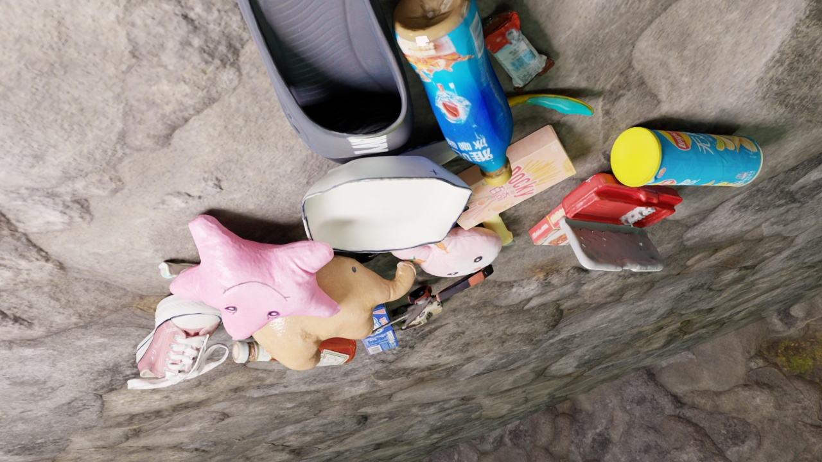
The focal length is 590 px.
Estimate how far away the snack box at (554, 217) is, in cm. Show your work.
Opposite edges: (536, 245), (612, 175)
Real size across the view: about 15.0 cm
Size in pixels = sqrt((612 - 536)^2 + (245 - 175)^2) = 103 px
Depth = focal length * real size / size in pixels = 590 * 15.0 / 103 = 85.9 cm
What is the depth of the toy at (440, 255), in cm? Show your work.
Opposite edges: (391, 253), (501, 242)
Real size across the view: about 15.2 cm
Size in pixels = sqrt((501 - 391)^2 + (253 - 242)^2) = 111 px
Depth = focal length * real size / size in pixels = 590 * 15.2 / 111 = 80.8 cm
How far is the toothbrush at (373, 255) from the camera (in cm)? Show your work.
Opposite edges: (342, 255), (458, 225)
Real size across the view: about 15.2 cm
Size in pixels = sqrt((458 - 342)^2 + (255 - 225)^2) = 120 px
Depth = focal length * real size / size in pixels = 590 * 15.2 / 120 = 74.7 cm
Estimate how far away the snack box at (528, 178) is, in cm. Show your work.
Opposite edges: (457, 221), (571, 161)
Real size across the view: about 15.5 cm
Size in pixels = sqrt((571 - 457)^2 + (221 - 161)^2) = 129 px
Depth = focal length * real size / size in pixels = 590 * 15.5 / 129 = 70.9 cm
